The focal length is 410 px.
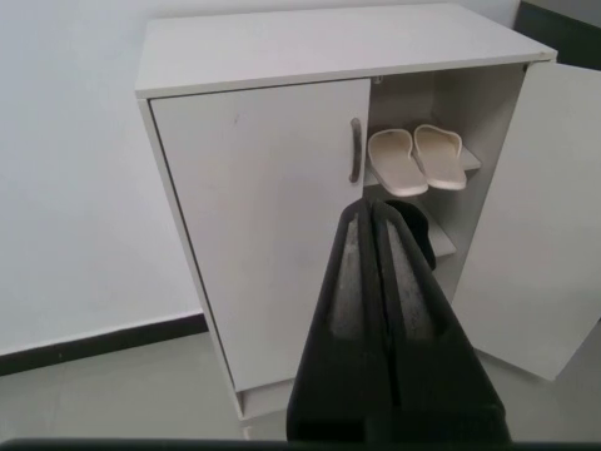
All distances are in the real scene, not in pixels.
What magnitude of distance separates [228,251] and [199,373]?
51.9 cm

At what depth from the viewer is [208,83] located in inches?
14.89

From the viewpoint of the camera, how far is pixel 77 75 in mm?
592

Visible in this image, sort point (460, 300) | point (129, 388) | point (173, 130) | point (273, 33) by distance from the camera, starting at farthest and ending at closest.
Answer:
point (129, 388)
point (460, 300)
point (273, 33)
point (173, 130)

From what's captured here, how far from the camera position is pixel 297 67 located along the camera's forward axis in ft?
1.340

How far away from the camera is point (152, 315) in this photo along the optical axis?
935mm

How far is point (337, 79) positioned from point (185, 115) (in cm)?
15.0

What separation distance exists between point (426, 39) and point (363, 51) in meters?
0.092

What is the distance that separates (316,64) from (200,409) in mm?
746

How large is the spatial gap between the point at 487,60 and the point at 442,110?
0.947ft

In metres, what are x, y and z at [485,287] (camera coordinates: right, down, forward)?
(0.322, 0.108, 0.686)

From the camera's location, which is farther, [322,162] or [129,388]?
[129,388]

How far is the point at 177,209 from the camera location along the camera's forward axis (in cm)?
45.1

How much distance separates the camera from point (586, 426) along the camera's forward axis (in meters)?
0.811

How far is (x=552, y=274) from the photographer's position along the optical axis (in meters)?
0.599

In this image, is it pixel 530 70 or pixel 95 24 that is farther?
pixel 95 24

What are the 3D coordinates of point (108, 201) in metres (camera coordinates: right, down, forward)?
(-0.323, -0.041, 0.724)

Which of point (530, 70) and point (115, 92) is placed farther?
point (115, 92)

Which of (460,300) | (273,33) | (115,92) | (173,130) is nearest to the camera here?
(173,130)

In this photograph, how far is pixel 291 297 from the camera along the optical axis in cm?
61.1

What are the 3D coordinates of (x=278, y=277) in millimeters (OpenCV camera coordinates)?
(-29, 72, 573)

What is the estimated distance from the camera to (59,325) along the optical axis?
893 millimetres

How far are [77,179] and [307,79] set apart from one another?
46.9 centimetres
